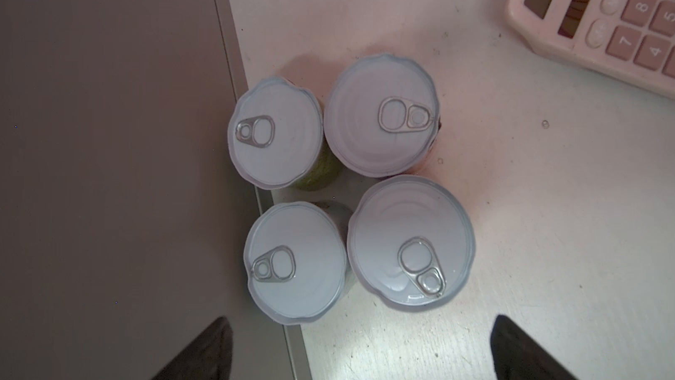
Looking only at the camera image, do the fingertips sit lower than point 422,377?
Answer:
No.
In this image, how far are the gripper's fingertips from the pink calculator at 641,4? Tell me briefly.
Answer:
That's about 248 millimetres.
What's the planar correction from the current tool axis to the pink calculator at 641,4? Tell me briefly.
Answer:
Move 182 millimetres right and 96 millimetres up.
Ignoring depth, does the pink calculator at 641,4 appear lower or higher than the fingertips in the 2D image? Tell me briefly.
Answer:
The pink calculator at 641,4 is higher in the 2D image.
